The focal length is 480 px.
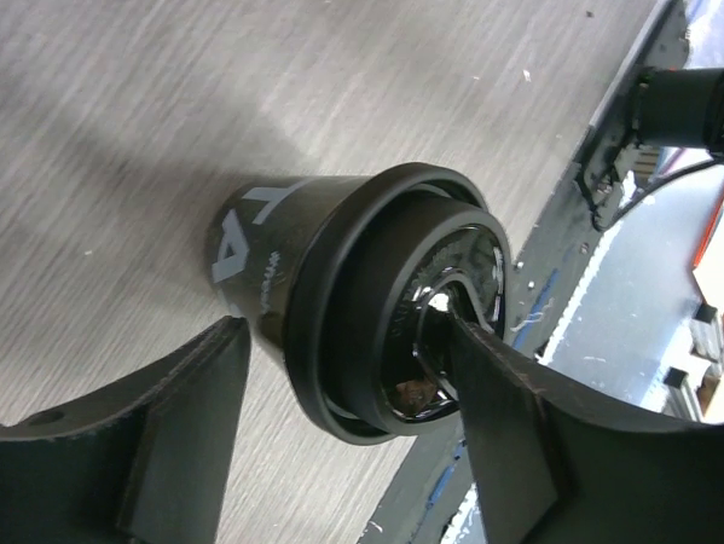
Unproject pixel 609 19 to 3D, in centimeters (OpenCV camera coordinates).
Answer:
(19.3, -19.6, 36.5)

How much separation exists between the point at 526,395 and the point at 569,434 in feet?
0.06

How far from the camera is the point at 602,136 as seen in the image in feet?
1.27

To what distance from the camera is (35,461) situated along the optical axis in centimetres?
5.0

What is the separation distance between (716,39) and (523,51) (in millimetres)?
362

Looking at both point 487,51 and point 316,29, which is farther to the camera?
point 487,51

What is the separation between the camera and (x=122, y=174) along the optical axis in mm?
174

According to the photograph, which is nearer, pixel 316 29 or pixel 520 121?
pixel 316 29

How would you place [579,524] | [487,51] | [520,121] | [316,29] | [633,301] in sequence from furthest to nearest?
[633,301], [520,121], [487,51], [316,29], [579,524]

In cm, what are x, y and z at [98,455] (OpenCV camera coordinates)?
(-3.5, 2.4, 6.2)

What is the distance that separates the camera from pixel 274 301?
0.460 ft

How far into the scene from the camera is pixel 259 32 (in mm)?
193

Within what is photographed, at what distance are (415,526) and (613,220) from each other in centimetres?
31.7

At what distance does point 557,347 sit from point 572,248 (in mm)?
97

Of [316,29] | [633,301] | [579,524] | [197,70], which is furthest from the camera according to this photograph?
[633,301]

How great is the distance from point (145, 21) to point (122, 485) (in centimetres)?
16.0

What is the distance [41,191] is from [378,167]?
15.3 cm

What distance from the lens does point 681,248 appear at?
2.005ft

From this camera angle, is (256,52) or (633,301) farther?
(633,301)

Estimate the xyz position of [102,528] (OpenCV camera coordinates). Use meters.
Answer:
(-0.037, 0.036, 0.067)

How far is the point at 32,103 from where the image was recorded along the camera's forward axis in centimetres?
15.1

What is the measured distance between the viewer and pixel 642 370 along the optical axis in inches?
25.10

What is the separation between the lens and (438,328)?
13.8cm
